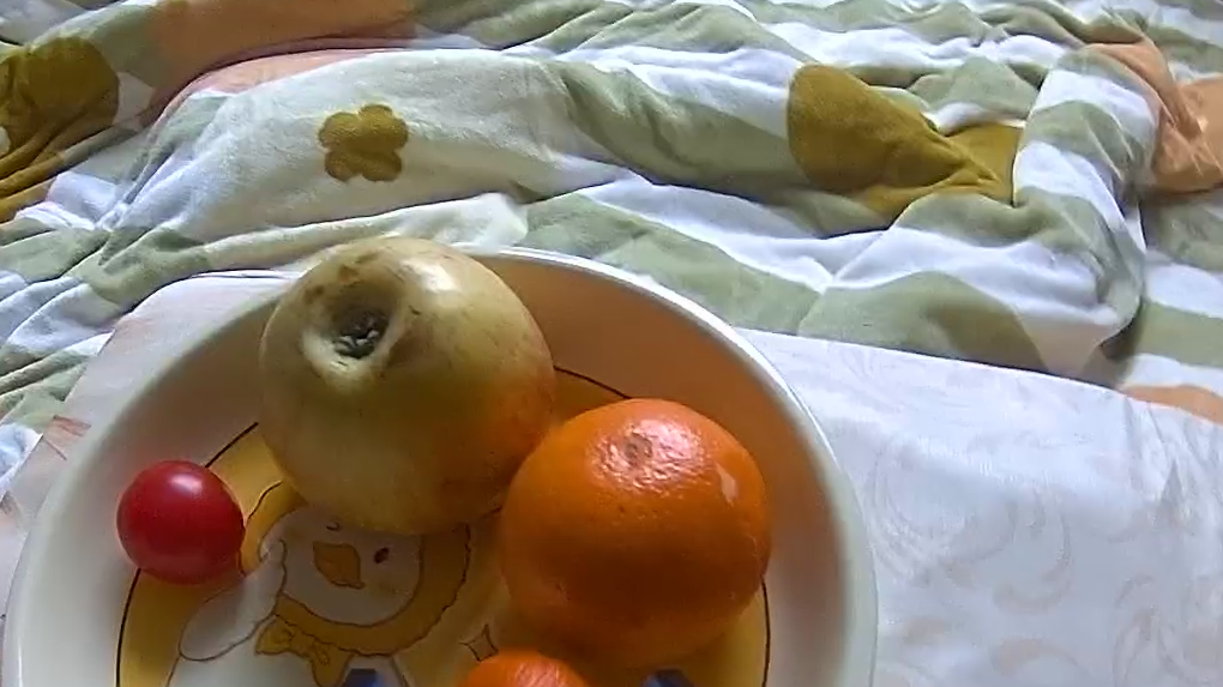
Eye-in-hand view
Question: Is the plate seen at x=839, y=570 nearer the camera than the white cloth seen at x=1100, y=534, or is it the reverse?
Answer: plate

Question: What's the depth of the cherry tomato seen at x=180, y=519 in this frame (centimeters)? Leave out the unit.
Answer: 20.5

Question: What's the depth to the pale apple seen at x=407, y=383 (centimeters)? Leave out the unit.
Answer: 18.2

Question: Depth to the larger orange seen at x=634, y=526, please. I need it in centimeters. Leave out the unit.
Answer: 17.0

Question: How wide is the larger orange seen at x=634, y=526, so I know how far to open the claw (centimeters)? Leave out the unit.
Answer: 5.4

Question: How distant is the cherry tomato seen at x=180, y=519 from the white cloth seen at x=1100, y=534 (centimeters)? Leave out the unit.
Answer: 23.7

